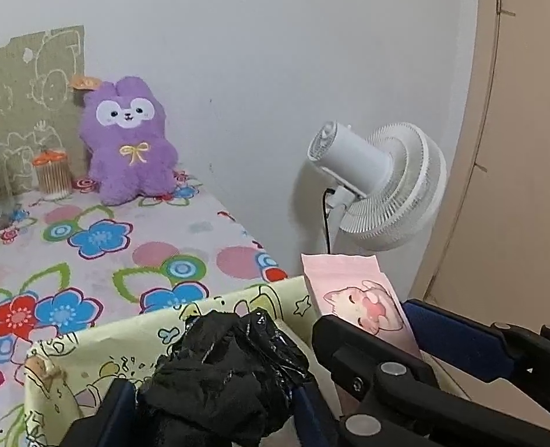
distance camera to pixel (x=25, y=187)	52 centimetres.
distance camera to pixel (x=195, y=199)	52 centimetres.
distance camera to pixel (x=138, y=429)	9 centimetres.
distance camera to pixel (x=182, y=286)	34 centimetres.
